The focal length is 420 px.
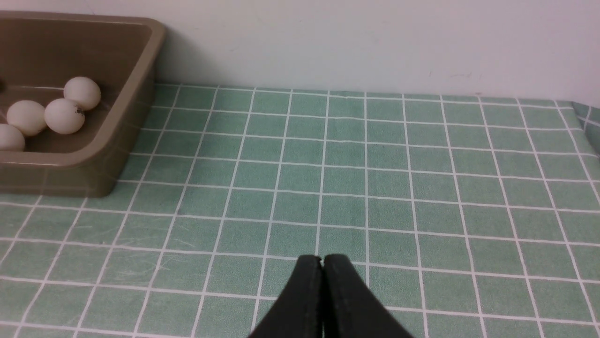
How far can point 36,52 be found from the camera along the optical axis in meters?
0.526

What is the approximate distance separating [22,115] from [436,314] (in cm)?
47.4

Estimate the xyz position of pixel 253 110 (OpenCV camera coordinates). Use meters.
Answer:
(-0.070, -0.083, 0.535)

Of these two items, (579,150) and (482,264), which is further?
(579,150)

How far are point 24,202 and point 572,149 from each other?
60.5 cm

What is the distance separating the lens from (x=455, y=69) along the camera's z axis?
0.525m

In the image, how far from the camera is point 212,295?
377 millimetres

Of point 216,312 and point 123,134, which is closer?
point 216,312

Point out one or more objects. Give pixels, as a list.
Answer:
- box (117, 140)

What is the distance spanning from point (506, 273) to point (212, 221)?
28.4 cm

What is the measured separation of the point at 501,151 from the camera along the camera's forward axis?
0.492 metres

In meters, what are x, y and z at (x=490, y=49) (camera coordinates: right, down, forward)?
(0.213, -0.149, 0.503)

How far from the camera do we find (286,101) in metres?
0.547

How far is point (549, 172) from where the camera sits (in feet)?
1.547

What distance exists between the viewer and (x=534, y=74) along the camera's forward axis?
524mm

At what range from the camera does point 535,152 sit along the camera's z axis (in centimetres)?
49.1

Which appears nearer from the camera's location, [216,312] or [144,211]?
[216,312]

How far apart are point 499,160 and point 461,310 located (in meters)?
0.194
